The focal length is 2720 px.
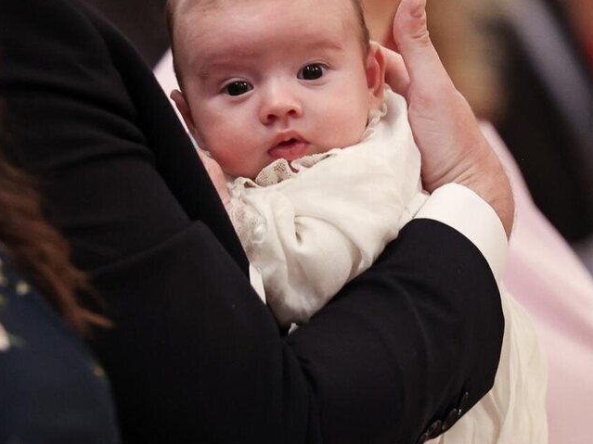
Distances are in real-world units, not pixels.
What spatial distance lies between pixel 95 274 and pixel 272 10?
86 centimetres

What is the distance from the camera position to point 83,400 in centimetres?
203

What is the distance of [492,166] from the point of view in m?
3.22

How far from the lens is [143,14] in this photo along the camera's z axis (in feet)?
17.2

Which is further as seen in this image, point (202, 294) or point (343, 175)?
point (343, 175)

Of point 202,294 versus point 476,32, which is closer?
point 202,294

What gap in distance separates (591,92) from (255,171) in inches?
105

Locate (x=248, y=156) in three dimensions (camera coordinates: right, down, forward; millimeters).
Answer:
(-56, -77, 3170)

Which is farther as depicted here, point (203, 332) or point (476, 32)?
point (476, 32)

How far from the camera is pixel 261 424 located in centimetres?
236

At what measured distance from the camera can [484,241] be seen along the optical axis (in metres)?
2.91

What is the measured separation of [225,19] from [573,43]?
8.94 feet

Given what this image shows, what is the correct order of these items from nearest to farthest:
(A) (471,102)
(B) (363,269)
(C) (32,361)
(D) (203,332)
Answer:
(C) (32,361), (D) (203,332), (B) (363,269), (A) (471,102)

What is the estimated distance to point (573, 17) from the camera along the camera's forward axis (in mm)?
5764

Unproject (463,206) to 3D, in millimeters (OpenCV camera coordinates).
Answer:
(183, -17, 2969)

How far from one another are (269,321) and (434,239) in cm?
41

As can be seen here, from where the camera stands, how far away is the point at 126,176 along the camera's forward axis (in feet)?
7.79

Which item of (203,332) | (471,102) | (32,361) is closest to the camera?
(32,361)

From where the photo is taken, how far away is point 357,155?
10.0 ft

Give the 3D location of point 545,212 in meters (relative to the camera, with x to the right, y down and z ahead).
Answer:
(0.52, -0.02, 5.63)

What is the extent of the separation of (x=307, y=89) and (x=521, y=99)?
2446 millimetres

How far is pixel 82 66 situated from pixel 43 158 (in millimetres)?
126

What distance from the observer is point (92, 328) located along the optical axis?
2.30 meters
